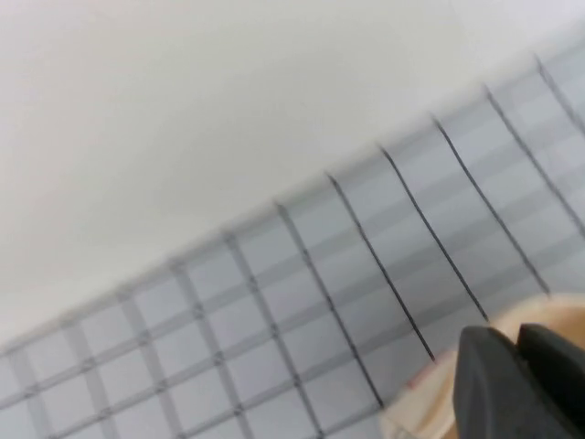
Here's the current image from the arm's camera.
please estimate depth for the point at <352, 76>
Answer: The point at <352, 76> appears at a camera distance of 15.4 in.
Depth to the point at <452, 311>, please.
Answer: The range from the camera to the point at <452, 311> is 15.6 in.
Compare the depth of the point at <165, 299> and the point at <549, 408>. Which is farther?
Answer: Between the point at <549, 408> and the point at <165, 299>, the one that lies farther from the camera is the point at <165, 299>.
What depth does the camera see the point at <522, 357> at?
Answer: In this image, the depth of the point at <522, 357> is roughly 3.8 in.
